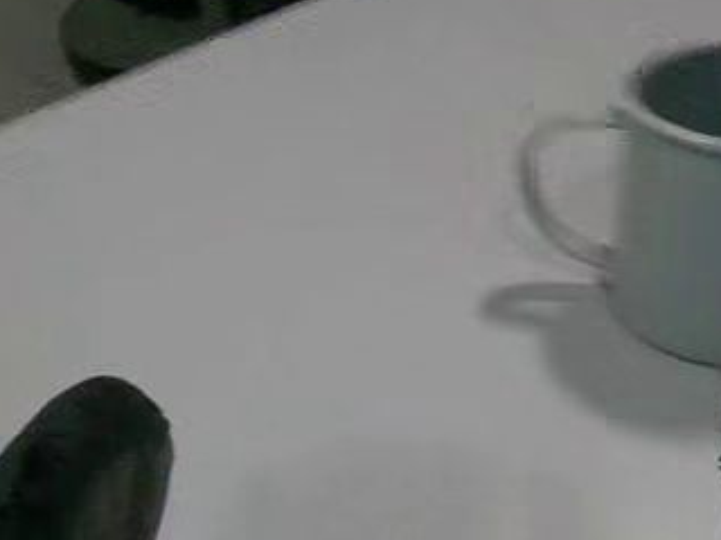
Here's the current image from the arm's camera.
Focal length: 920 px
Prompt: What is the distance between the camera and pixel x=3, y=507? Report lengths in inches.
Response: 3 inches

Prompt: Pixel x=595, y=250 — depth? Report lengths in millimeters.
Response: 322 millimeters

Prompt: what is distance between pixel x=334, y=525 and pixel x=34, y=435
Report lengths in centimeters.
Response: 18 centimeters

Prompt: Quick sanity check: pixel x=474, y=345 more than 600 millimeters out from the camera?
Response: no

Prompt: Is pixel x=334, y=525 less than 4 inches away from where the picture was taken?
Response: no

